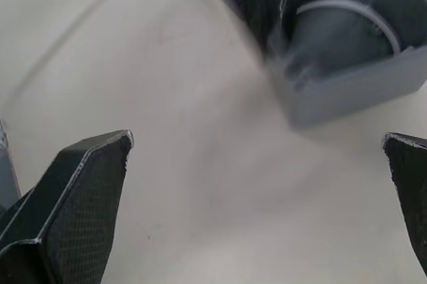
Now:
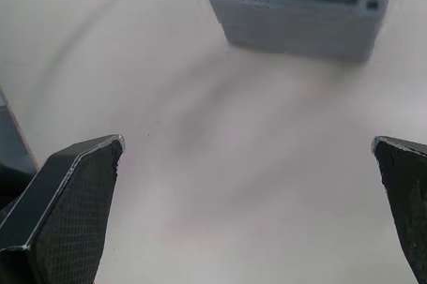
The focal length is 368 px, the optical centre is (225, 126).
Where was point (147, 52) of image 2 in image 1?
[160, 149]
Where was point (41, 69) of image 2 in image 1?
[54, 148]
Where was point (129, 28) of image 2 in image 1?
[145, 120]
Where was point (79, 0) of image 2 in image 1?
[100, 81]
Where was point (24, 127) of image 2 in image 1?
hidden
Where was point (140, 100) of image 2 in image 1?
[147, 200]
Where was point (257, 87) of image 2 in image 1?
[267, 207]
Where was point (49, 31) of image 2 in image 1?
[67, 109]
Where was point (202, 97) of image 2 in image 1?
[209, 207]
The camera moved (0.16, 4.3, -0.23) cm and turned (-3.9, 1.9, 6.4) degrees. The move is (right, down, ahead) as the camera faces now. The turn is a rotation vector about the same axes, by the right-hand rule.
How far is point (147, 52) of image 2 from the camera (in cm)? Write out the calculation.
Match in image 1: (160, 149)
Lens distortion: small
With the camera's turn undone = (160, 149) rotated by (3.9, -1.9, -6.4) degrees = (149, 132)
Parallax in y = 132 - 52 = 80 px
Pixels from centre = 132 - 126 = 6 px
Depth = (focal length * move down - pixels from centre * move ahead) / parallax = (368 * 4.3 - 6 * (-0.23)) / 80 = (1582.4 - (-1.38)) / 80 = 1583.78 / 80 = 19.8 cm
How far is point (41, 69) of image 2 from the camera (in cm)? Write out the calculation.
Match in image 1: (54, 148)
Lens distortion: small
With the camera's turn undone = (54, 148) rotated by (3.9, -1.9, -6.4) degrees = (42, 143)
Parallax in y = 143 - 69 = 74 px
Pixels from centre = 143 - 126 = 17 px
Depth = (focal length * move down - pixels from centre * move ahead) / parallax = (368 * 4.3 - 17 * (-0.23)) / 74 = (1582.4 - (-3.91)) / 74 = 1586.31 / 74 = 21.4 cm
